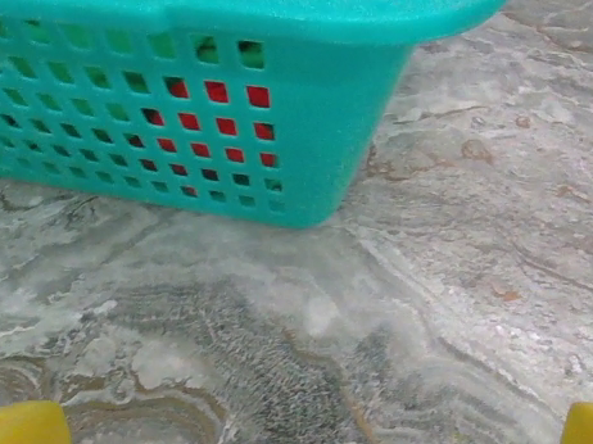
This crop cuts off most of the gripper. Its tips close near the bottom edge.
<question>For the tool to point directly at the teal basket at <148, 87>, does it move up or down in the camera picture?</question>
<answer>The gripper should go up.</answer>
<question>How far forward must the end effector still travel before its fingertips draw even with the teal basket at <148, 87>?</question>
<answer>65 mm ahead.</answer>
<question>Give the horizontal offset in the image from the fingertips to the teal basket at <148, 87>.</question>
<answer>I'd say 43 mm left.</answer>
